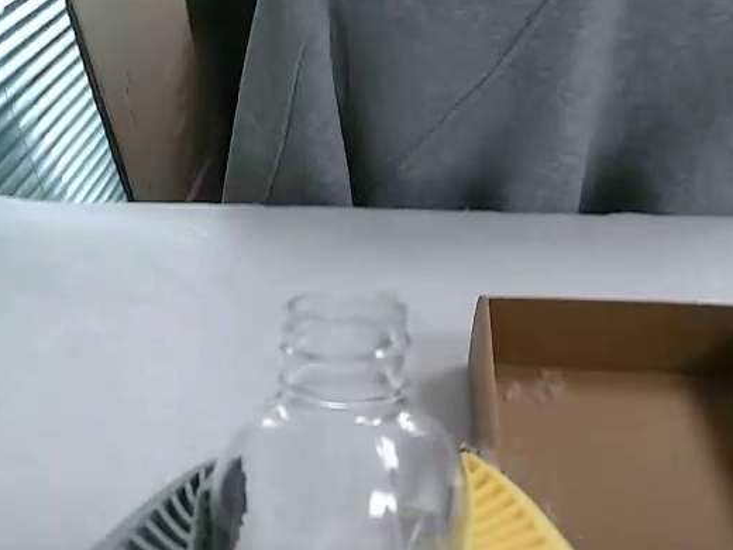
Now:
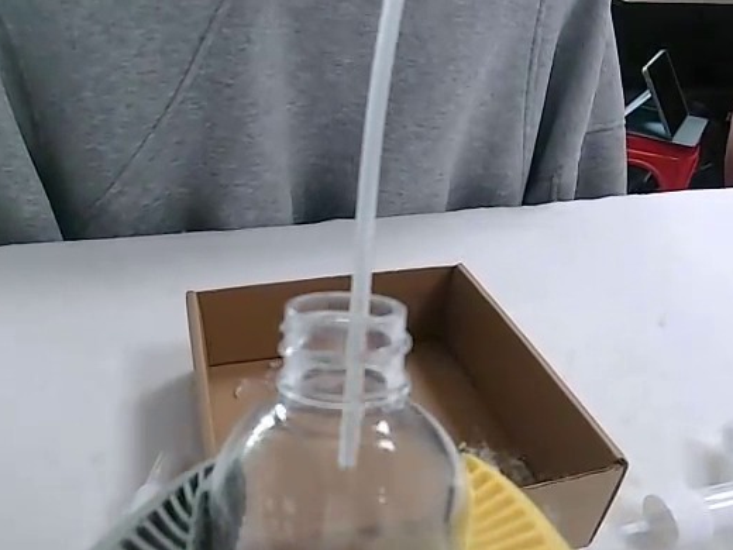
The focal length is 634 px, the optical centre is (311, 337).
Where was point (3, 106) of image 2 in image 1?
[326, 79]
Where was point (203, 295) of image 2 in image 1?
[494, 299]
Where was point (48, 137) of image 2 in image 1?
[359, 109]
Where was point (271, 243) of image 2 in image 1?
[554, 229]
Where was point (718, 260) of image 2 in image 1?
out of view
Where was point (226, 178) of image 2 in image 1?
[519, 158]
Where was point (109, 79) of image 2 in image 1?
[427, 57]
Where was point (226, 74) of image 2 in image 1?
[546, 54]
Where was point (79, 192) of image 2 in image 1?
[375, 161]
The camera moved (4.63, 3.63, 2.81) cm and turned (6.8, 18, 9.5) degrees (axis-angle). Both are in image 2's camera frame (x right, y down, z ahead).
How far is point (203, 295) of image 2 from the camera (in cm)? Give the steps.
In image 1: (494, 299)
Lens distortion: small
Without the rotation = (494, 299) rotated by (-6.8, -18, -9.5) degrees = (288, 362)
Disparity in x = 288 − 203 = 85 px
Pixels from centre = 288 − 311 = -23 px
Depth = (focal length × move right − pixels from centre × move ahead) / disparity = (634 × 4.63 − (-23) × 2.81) / 85 = (2935.42 − (-64.63)) / 85 = 3000.05 / 85 = 35.3 cm
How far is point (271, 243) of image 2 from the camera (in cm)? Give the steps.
In image 1: (554, 229)
Lens distortion: small
Without the rotation = (554, 229) rotated by (-6.8, -18, -9.5) degrees = (329, 290)
Disparity in x = 329 − 271 = 58 px
Pixels from centre = 329 − 311 = 18 px
Depth = (focal length × move right − pixels from centre × move ahead) / disparity = (634 × 4.63 − 18 × 2.81) / 58 = (2935.42 − 50.58) / 58 = 2884.84 / 58 = 49.7 cm
